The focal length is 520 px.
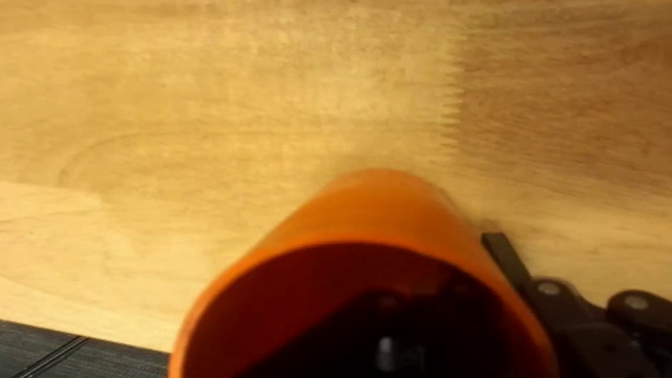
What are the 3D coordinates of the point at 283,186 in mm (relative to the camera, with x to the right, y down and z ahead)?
(-19, -1, 194)

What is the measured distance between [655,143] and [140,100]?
17.7 cm

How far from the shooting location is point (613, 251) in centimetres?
15.9

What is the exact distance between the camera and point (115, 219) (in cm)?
22.4

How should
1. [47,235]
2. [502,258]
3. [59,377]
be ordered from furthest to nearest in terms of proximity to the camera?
[59,377] → [47,235] → [502,258]

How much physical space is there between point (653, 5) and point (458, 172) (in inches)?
2.84

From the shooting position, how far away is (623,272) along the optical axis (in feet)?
0.525

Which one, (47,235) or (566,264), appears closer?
(566,264)

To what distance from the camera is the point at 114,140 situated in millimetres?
214

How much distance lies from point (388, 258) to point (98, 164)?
12.3 centimetres

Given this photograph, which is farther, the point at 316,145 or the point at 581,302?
the point at 316,145

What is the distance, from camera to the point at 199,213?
0.209 meters

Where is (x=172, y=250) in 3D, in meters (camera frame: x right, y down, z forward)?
(-0.066, 0.025, 0.218)

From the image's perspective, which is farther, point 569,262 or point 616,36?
point 569,262

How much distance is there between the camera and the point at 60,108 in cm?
21.8

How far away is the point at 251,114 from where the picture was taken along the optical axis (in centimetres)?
19.0

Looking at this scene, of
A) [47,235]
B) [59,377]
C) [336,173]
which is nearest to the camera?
[336,173]

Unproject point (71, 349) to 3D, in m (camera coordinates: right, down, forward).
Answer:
(-0.583, 0.356, 1.203)

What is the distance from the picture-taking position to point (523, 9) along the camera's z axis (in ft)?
0.496

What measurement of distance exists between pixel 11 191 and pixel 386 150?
0.170 m

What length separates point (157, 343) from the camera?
0.771ft

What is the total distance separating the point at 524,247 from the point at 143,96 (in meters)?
0.149

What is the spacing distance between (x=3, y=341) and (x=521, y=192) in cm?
158.3
